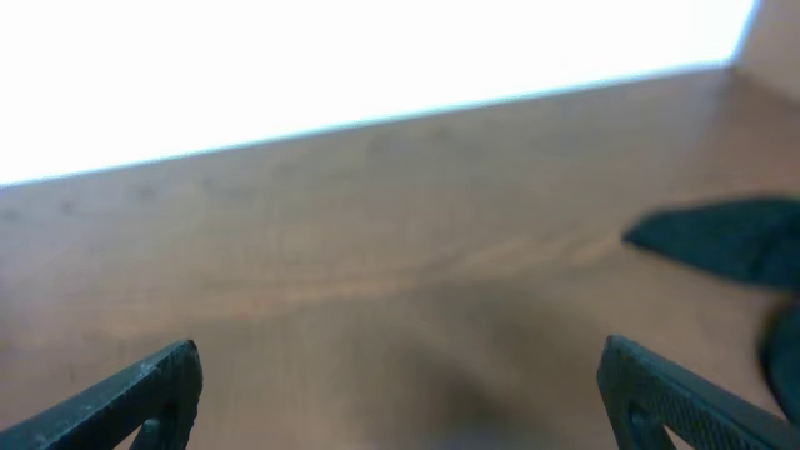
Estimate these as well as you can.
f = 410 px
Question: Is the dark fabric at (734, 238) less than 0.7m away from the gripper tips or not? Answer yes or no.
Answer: Yes.

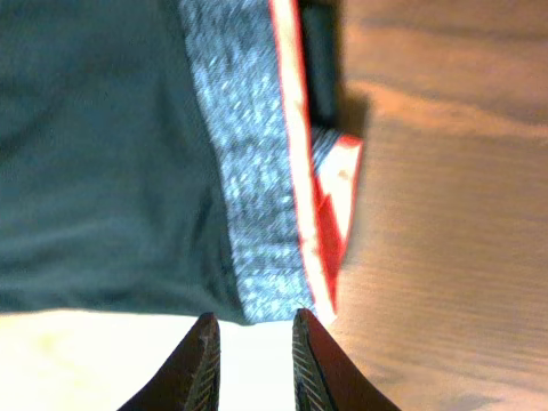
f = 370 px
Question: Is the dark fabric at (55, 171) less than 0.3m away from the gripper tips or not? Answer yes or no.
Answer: Yes.

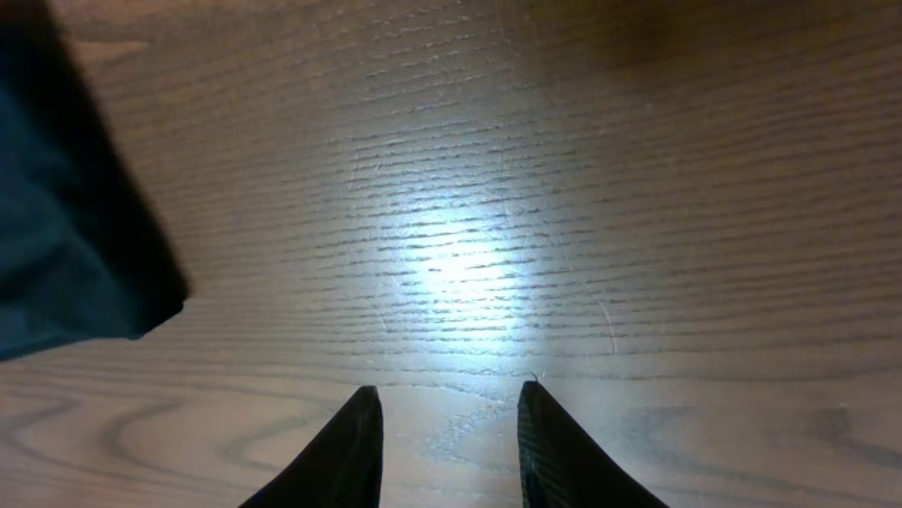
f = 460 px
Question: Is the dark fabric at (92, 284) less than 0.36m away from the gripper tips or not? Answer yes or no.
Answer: Yes.

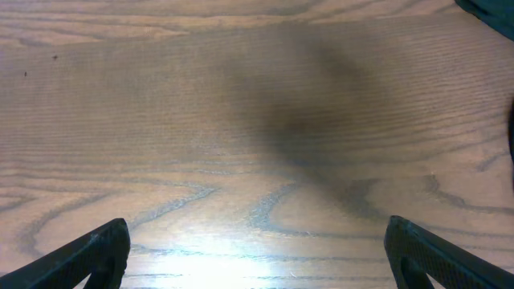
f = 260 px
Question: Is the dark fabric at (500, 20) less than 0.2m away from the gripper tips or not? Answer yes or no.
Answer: No.

